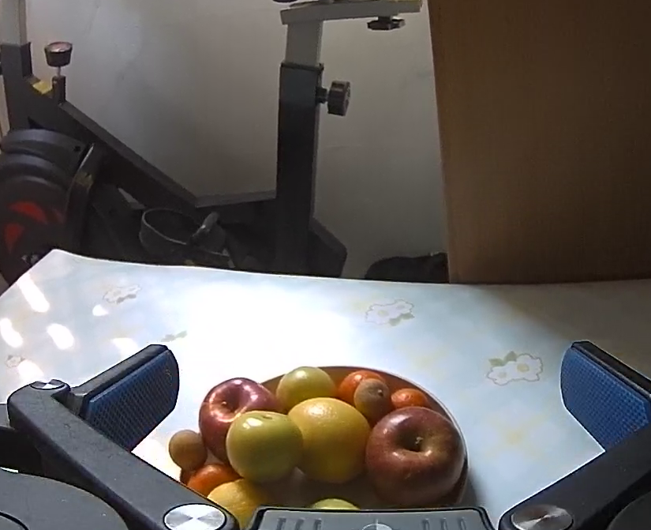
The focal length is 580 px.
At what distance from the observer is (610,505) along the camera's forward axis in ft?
0.200

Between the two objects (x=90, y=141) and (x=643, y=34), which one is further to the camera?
(x=90, y=141)

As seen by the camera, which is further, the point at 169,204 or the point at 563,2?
the point at 169,204

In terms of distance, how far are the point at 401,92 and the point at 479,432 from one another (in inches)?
33.72

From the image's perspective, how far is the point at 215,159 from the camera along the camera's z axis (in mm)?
1316

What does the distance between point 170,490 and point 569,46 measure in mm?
486

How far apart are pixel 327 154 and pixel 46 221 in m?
0.622

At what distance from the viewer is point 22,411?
81mm

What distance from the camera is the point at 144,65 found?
4.048 ft

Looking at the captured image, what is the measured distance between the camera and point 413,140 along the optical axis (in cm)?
118.3

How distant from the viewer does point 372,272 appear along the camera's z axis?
1340mm

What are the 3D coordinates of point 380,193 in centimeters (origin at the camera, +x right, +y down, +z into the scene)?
(11.9, -15.5, 126.7)

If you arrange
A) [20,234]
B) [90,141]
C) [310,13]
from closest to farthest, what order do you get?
[310,13] < [90,141] < [20,234]

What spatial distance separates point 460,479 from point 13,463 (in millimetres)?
323

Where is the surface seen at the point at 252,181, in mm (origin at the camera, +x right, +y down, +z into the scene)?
(-166, -187, 1323)

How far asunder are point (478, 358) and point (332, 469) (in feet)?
0.580

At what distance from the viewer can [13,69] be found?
0.985 meters

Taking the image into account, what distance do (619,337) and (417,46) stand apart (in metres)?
0.782

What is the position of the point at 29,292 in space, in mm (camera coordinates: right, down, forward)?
(-380, 42, 691)

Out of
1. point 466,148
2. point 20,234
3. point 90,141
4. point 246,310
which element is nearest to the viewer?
point 466,148

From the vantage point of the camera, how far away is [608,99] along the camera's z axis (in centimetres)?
45.9

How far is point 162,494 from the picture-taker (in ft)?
0.221

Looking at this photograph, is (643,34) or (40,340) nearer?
(643,34)
